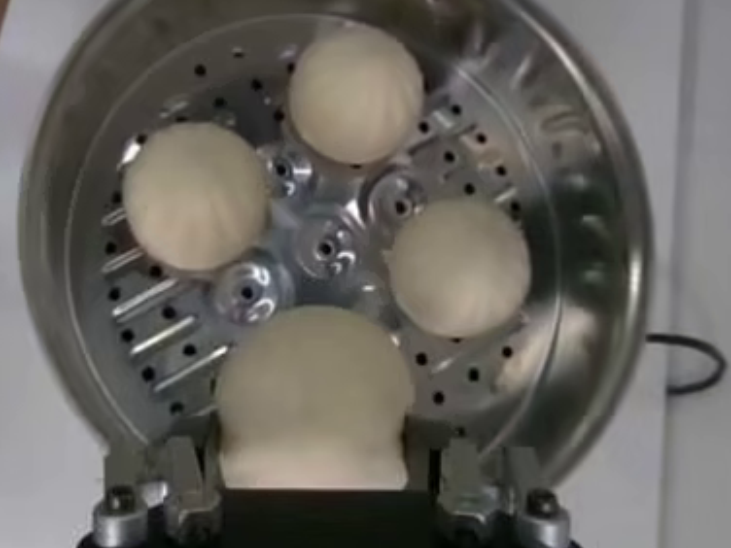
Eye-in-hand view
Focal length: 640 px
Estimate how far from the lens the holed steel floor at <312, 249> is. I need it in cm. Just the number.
35.9
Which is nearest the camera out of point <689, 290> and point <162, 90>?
point <162, 90>
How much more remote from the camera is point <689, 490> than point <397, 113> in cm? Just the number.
19.5
